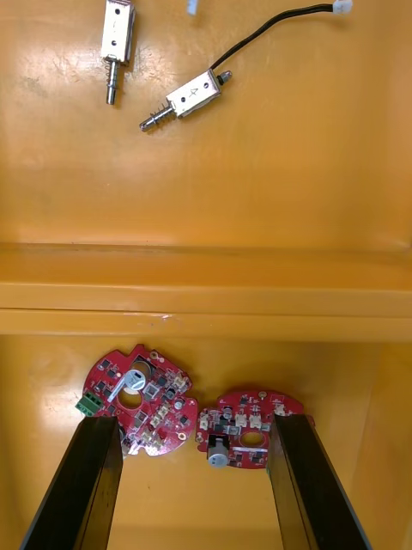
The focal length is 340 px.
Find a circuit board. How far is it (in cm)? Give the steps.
Position in the image: (160, 413)
Opposite edges: (100, 359), (183, 442)
Size in pixels = √((183 − 100)² + (442 − 359)²) = 117 px
Real size ≈ 9.1 cm
Distance from the camera = focal length × real size / size in pixels = 340 × 9.1 / 117 = 26.4 cm
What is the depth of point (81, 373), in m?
0.262
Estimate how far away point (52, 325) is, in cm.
18.0
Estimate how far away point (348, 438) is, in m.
0.275
